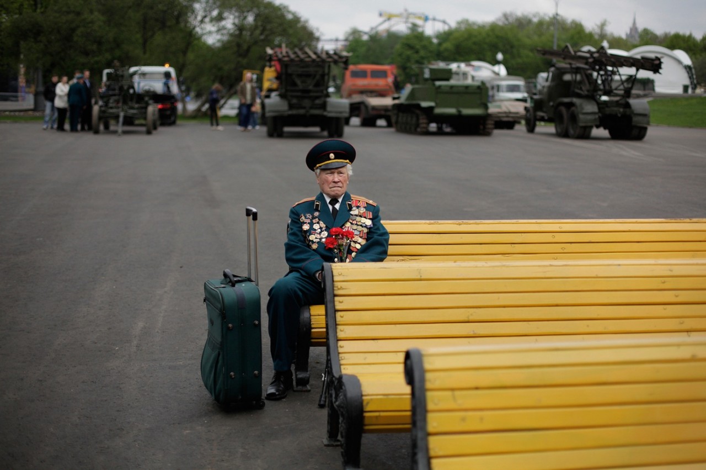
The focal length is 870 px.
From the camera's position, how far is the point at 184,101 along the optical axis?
49.2 m

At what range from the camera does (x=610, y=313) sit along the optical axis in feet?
14.7

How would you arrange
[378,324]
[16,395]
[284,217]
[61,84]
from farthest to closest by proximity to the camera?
[61,84] > [284,217] > [16,395] > [378,324]

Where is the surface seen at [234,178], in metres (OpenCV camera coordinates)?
(-2.25, -1.07, 16.59)

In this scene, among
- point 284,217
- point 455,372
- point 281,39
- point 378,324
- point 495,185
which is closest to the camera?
point 455,372

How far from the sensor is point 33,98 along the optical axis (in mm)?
49719

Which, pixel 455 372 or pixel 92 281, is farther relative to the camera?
pixel 92 281

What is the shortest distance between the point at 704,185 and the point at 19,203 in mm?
11651

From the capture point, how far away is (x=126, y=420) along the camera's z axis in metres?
4.91

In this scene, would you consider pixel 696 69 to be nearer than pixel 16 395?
No

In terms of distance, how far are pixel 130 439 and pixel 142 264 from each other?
4494mm

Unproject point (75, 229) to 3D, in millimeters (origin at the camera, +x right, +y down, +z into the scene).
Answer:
(-3462, -69, 10922)

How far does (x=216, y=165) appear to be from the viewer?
1906 centimetres

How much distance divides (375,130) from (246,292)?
29687 mm

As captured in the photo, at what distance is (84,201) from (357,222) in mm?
8729

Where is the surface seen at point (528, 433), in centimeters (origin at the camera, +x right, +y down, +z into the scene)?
(60, 68, 300)

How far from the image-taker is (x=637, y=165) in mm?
19344

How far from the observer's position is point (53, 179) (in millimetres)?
15828

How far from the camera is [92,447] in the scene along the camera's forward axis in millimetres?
4527

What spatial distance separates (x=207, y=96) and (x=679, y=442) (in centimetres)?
4769

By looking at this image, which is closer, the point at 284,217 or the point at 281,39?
the point at 284,217

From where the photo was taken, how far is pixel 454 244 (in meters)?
5.92

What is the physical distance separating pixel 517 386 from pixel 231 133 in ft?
93.3
